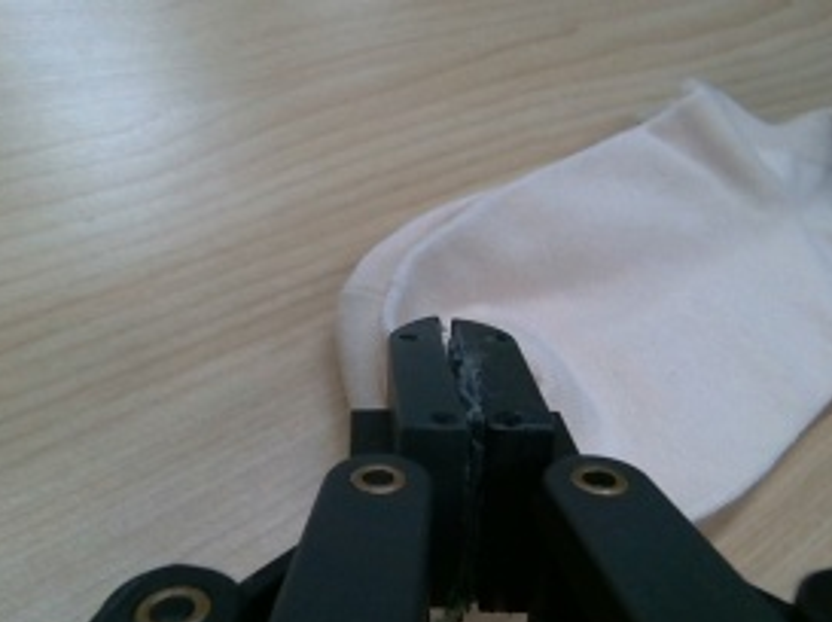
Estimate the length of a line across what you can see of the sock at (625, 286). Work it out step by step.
Physical span ≈ 8.5 cm
Edges: (537, 172), (766, 468)
Span in pixels = √((766 − 537)² + (468 − 172)²) = 374 px
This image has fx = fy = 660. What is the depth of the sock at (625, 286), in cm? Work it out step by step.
Distance = focal length × physical span / span in pixels = 660 × 8.5 / 374 = 15.0 cm
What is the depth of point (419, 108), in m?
0.194
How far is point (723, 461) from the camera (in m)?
0.133
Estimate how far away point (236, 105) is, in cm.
18.0
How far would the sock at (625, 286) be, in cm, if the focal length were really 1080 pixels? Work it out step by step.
Distance = focal length × physical span / span in pixels = 1080 × 8.5 / 374 = 24.5 cm
